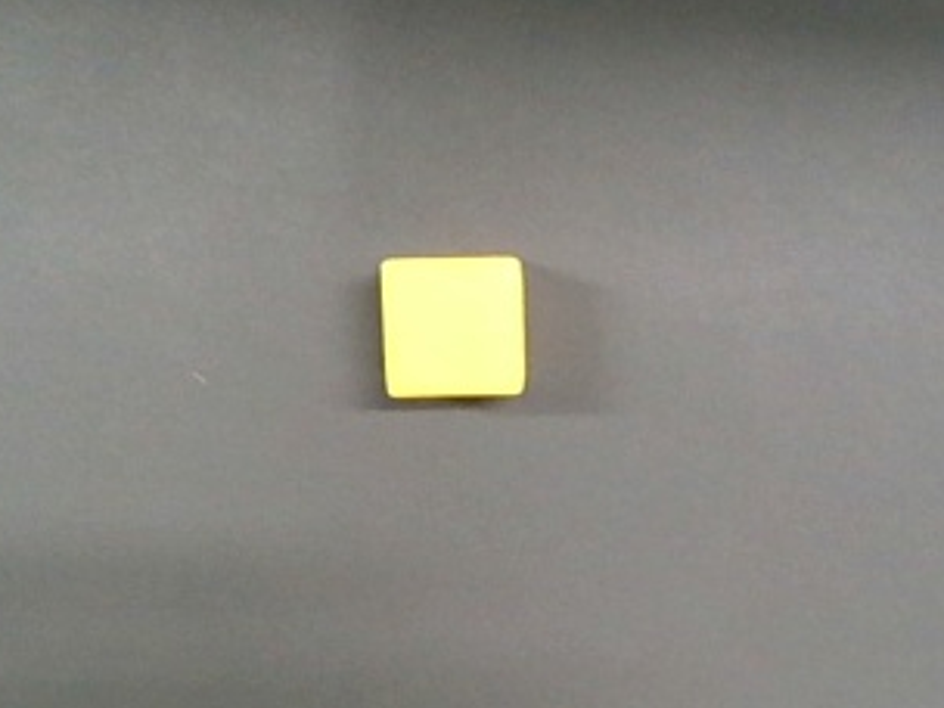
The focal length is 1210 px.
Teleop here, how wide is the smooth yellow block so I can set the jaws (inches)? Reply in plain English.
To grasp the smooth yellow block, the gripper must open about 2.0 inches.
